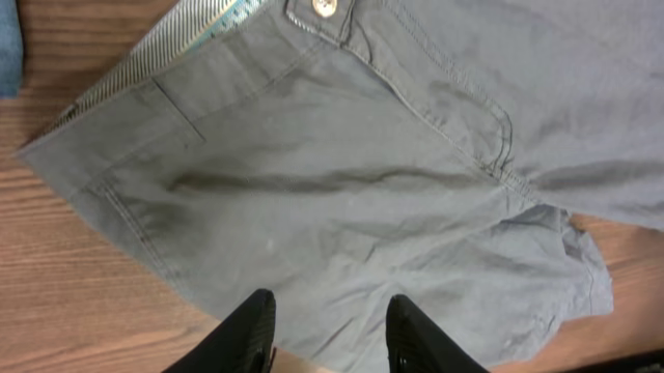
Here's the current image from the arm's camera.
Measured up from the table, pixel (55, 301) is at 0 millimeters.
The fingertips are 168 millimeters off the table.
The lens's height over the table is 236 millimeters.
